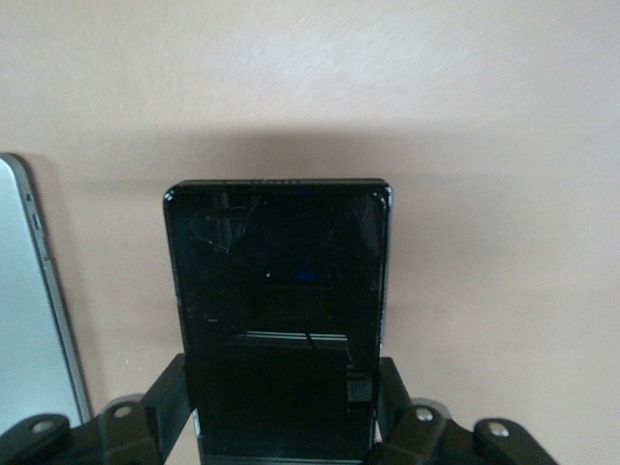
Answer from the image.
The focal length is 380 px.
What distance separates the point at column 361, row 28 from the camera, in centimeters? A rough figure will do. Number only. 16
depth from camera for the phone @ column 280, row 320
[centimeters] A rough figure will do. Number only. 12
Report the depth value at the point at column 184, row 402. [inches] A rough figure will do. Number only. 5
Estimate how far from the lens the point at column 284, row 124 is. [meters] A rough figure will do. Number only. 0.17
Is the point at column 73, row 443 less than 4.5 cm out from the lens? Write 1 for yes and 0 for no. 0
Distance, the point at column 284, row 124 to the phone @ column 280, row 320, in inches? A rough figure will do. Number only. 4
